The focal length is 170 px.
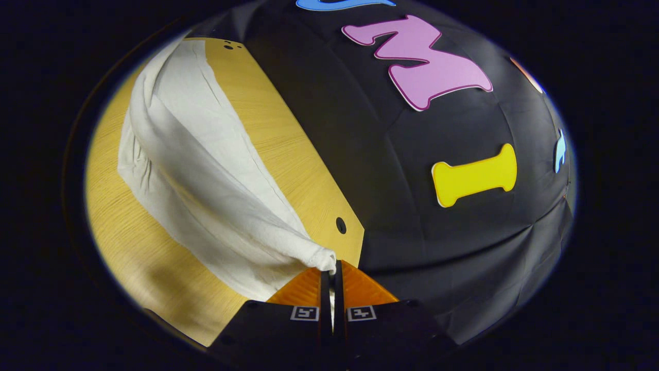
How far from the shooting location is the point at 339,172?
1.777ft

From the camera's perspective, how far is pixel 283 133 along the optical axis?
0.41 metres

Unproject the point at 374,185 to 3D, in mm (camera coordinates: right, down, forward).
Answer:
(139, -14, 505)

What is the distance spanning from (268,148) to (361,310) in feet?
1.17

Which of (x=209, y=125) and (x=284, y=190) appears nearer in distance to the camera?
(x=209, y=125)

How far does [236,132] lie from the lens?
253 millimetres

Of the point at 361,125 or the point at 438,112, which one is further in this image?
the point at 361,125

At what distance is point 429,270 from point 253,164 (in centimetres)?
71.1

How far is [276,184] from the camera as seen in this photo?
302 millimetres

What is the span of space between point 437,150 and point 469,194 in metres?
0.18

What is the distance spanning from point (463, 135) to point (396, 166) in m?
0.22

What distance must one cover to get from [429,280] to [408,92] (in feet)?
2.35

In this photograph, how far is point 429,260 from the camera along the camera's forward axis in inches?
20.51

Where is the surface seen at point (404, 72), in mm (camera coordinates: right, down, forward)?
(179, -320, 273)

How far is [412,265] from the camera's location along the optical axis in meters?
0.54

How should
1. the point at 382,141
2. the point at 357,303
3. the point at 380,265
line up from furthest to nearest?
the point at 380,265, the point at 382,141, the point at 357,303

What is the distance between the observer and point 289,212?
0.30 meters

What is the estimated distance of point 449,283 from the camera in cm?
41.4

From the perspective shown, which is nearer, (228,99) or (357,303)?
(357,303)

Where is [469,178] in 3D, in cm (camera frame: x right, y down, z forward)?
(38.5, -3.5, 33.8)

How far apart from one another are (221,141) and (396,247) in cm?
67.0

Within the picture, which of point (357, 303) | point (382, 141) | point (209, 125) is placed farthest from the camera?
point (382, 141)

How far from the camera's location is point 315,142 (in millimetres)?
523
